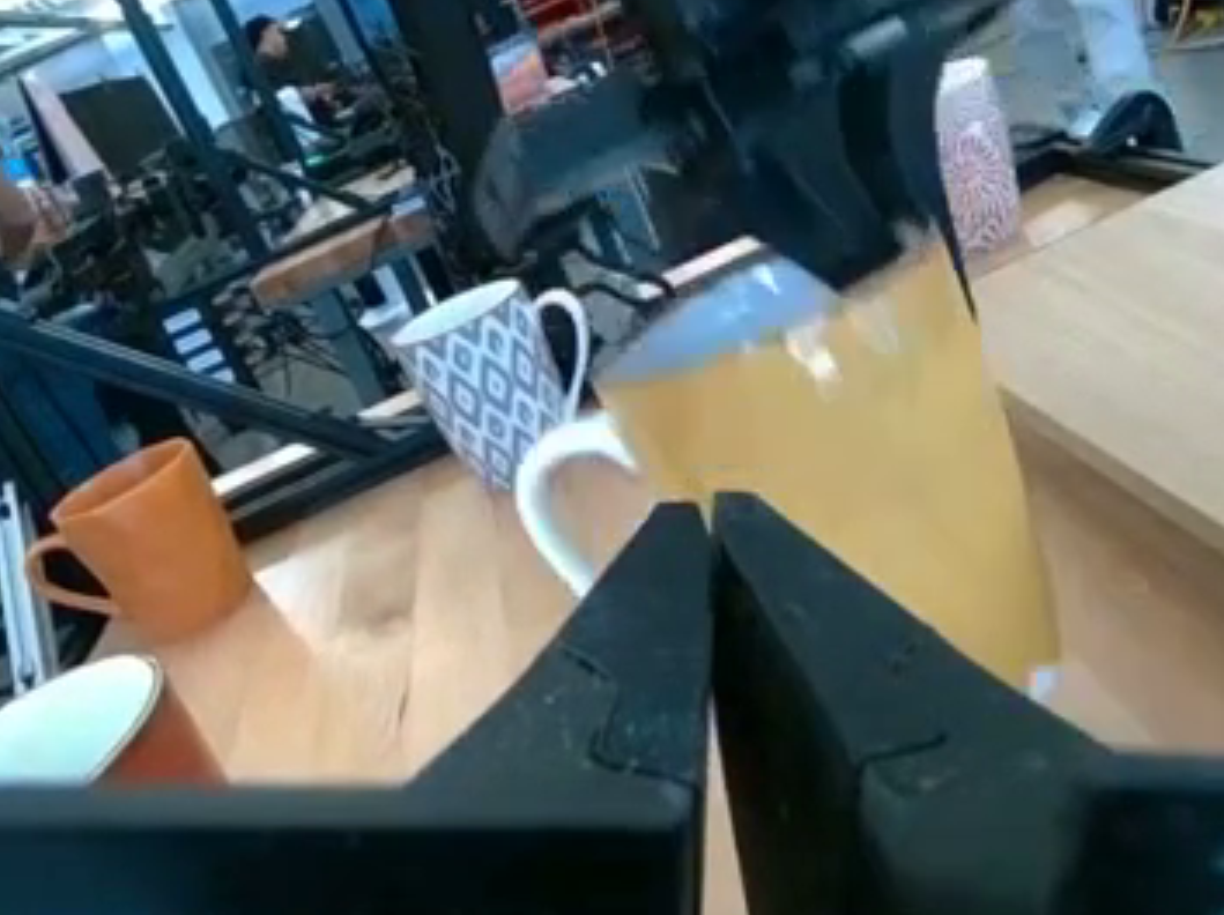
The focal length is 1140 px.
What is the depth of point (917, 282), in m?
0.27
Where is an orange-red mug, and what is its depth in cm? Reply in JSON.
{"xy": [143, 521], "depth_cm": 64.9}
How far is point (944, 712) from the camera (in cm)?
6.5
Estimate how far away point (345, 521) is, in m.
0.74
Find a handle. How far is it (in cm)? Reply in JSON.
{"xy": [57, 594], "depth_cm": 69.0}
